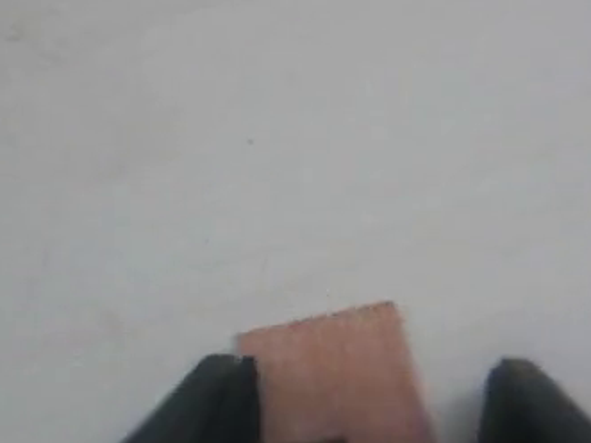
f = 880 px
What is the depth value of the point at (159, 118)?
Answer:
The camera is 0.15 metres from the point at (159, 118).
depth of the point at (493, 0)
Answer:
I'd say 0.16 metres.
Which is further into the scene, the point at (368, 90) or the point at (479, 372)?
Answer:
The point at (368, 90) is further.
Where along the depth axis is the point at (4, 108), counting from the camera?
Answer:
Maybe 0.16 metres.
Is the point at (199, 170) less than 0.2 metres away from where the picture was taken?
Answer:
Yes.
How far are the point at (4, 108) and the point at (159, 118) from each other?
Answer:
Close to 0.03 metres.
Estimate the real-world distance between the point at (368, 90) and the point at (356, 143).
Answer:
Close to 0.01 metres.
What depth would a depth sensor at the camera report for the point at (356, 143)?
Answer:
Its depth is about 0.15 metres.
